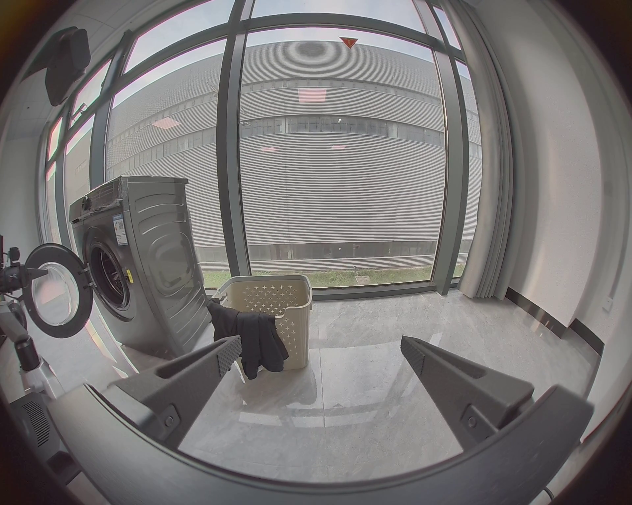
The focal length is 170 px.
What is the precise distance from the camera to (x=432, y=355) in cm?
6.7

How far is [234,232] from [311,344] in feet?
2.472

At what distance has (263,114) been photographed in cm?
83.3

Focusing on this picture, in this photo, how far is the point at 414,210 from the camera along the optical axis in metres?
1.089

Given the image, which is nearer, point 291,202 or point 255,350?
point 255,350

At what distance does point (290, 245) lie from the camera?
3.696 feet

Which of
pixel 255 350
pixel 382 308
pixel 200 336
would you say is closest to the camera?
pixel 255 350

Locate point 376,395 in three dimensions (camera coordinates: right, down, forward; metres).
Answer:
(0.233, 0.556, 0.524)

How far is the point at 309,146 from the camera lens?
92.2cm

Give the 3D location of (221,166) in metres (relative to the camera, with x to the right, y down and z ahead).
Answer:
(-0.522, -0.476, 0.812)

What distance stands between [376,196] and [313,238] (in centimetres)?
49.7

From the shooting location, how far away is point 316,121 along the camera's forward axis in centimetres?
86.7

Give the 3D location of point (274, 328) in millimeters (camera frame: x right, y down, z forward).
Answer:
(-145, 262, 549)

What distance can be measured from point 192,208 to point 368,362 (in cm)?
138.5

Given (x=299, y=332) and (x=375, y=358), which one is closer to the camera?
(x=299, y=332)

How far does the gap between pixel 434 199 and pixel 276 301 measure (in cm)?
126.1

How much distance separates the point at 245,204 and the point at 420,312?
1340mm

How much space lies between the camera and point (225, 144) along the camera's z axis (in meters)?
0.773

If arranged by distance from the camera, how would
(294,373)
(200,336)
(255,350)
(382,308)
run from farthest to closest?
(382,308) → (200,336) → (294,373) → (255,350)

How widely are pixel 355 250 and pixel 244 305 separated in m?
0.776

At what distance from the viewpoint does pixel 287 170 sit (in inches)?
37.94

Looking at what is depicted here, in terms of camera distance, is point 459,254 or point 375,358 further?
point 459,254

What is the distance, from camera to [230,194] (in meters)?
0.886
